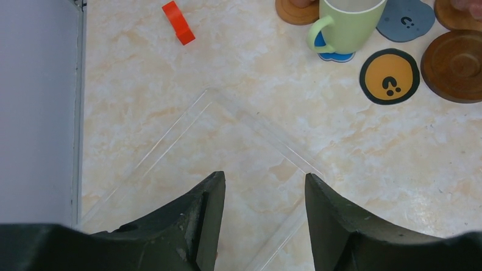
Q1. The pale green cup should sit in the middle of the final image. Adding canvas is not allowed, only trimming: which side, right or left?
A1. left

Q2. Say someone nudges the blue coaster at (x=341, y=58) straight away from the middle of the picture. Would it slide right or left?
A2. right

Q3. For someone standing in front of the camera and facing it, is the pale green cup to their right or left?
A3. left

